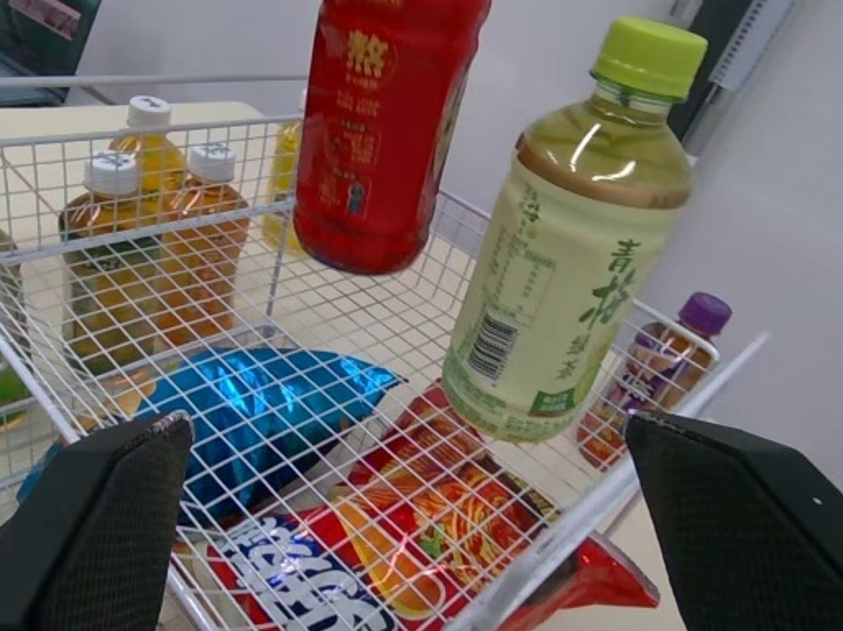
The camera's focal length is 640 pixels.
Q: If the purple-capped bottle near column 664, row 367 gets picked up only if it is not closer to the camera than the green cap near column 649, row 56, does the purple-capped bottle near column 664, row 367 get picked up?
a. yes
b. no
A: a.
Q: If you removed whichever of the white cap near column 212, row 161 or the green cap near column 649, row 56 is further right in the image, which would remain?
a. the white cap
b. the green cap
A: a.
Q: Suppose something hits the white cap near column 212, row 161 on the side next to the purple-capped bottle near column 664, row 367. Does the white cap near column 212, row 161 move right or left in the image?
a. left
b. right
A: a.
Q: Dragging both straight at the camera, does the purple-capped bottle near column 664, row 367 reach it before the green cap near column 649, row 56?
a. yes
b. no
A: b.
Q: Trimming the image from the top edge downward, which of the purple-capped bottle near column 664, row 367 or the green cap near column 649, row 56 stays visible longer?
a. the green cap
b. the purple-capped bottle
A: b.
